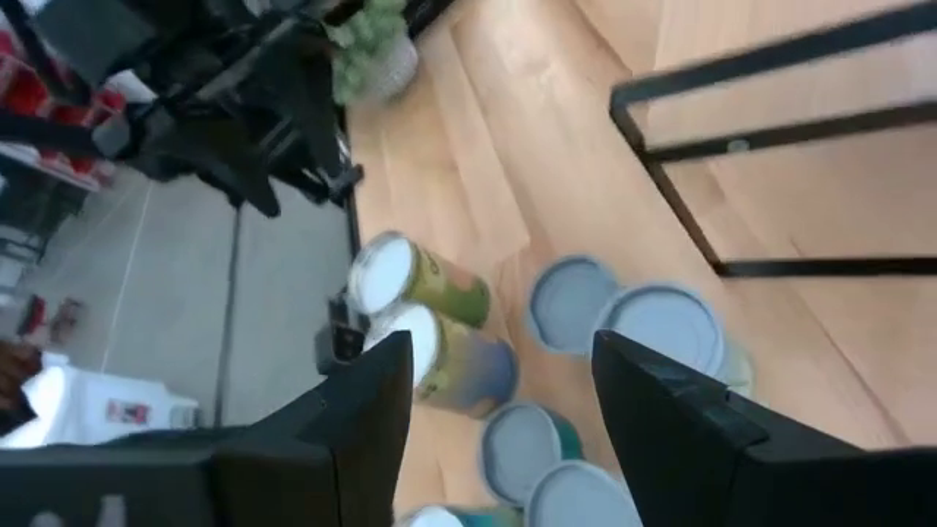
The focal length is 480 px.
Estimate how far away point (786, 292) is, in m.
0.276
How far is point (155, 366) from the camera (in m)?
2.788
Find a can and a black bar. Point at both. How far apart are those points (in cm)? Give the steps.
Can: at (398, 273), depth: about 34.4 cm
Black bar: at (915, 114), depth: about 14.8 cm
Offset across the image: about 19.6 cm
Depth offset = 34.4 - 14.8 = 19.6 cm
Total distance = sqrt(offset across the image^2 + depth offset^2) = sqrt(19.6^2 + 19.6^2) = 27.7 cm
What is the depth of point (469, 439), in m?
0.369
